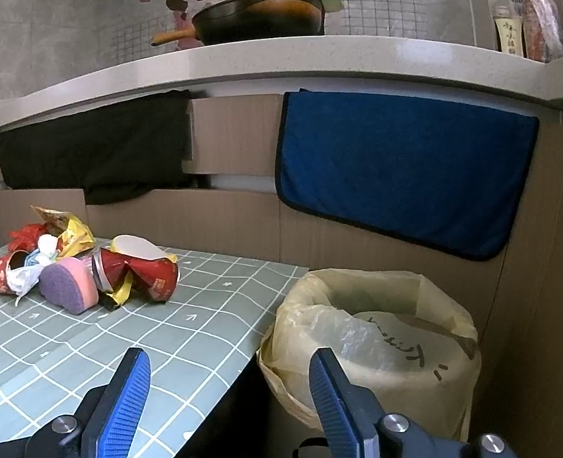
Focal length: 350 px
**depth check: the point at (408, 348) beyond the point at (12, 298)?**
No

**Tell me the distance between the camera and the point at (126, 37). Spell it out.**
One hundred fourteen centimetres

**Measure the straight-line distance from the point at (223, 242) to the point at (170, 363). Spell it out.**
Thirty-one centimetres

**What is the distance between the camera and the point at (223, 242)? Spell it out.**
Sixty centimetres

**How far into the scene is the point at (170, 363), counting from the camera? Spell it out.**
Thirty-one centimetres

